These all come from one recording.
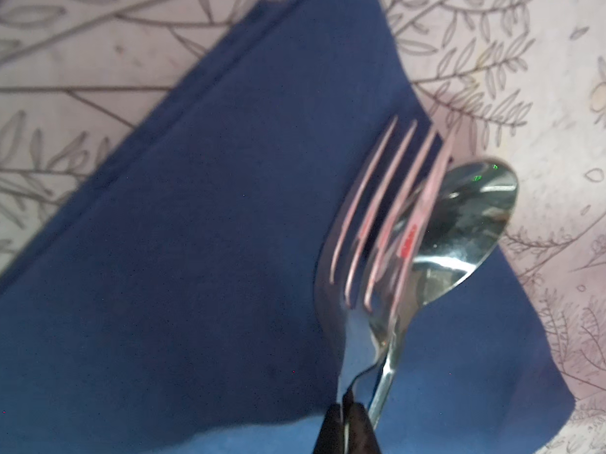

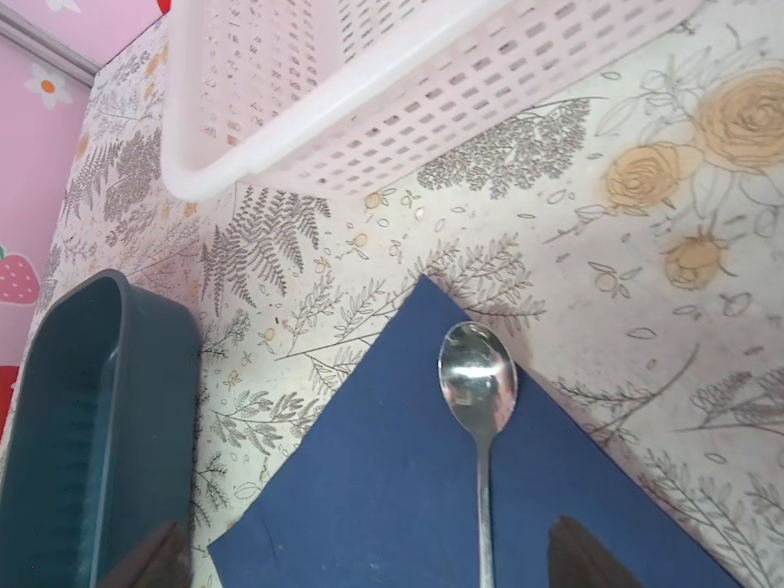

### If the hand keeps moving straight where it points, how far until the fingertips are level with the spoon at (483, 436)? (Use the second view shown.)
3.4 in ahead.

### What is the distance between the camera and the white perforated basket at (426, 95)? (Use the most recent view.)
7.3 in.

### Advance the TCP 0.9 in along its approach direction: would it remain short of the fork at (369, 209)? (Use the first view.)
No

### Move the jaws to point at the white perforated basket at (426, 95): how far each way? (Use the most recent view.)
Move 1.0 in to the right and 2.8 in up.

